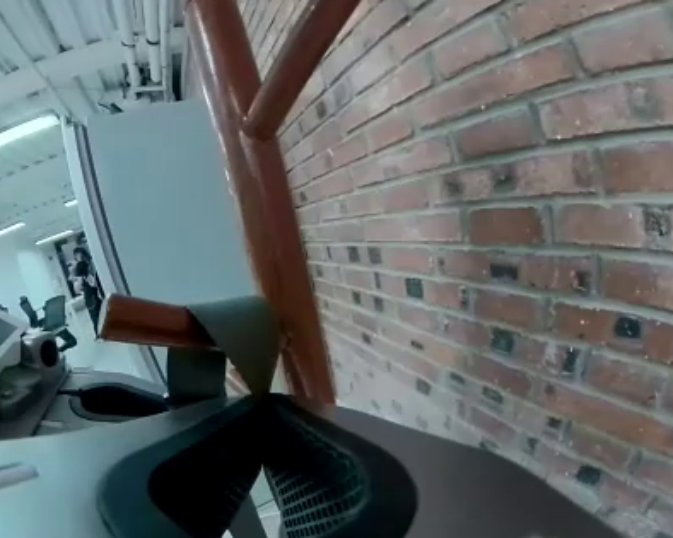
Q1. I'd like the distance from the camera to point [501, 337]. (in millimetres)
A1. 378 mm.

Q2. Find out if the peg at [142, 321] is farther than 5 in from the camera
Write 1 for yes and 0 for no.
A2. 0

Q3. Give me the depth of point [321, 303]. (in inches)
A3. 34.1 in.

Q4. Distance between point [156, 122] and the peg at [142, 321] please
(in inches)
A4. 27.8 in.

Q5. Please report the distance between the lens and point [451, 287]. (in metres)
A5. 0.436 m.

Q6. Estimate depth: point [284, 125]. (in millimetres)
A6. 697 mm.

